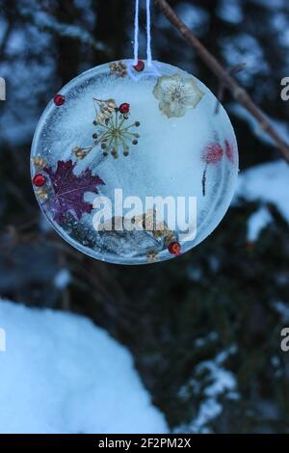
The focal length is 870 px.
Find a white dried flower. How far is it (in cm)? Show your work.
Position in the image: (177, 94)
Endpoints: (153, 92), (202, 96)
Size in the image = √((202 − 153)² + (96 − 92)²) = 49 px
True size ≈ 4.1 cm
Depth = focal length × true size ÷ size in the image = 870 × 4.1 ÷ 49 = 72.8 cm
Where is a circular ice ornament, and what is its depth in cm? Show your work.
Position in the image: (135, 162)
Endpoints: (33, 172), (237, 152)
Size in the image = √((237 − 33)² + (172 − 152)²) = 205 px
True size ≈ 17.1 cm
Depth = focal length × true size ÷ size in the image = 870 × 17.1 ÷ 205 = 72.6 cm
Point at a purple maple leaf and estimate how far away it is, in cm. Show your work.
Position in the image: (70, 190)
Endpoints: (62, 221), (71, 160)
Size in the image = √((71 − 62)² + (221 − 160)²) = 62 px
True size ≈ 5.1 cm
Depth = focal length × true size ÷ size in the image = 870 × 5.1 ÷ 62 = 71.6 cm
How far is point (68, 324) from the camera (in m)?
0.93
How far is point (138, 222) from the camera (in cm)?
73.6
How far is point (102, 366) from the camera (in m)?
0.91
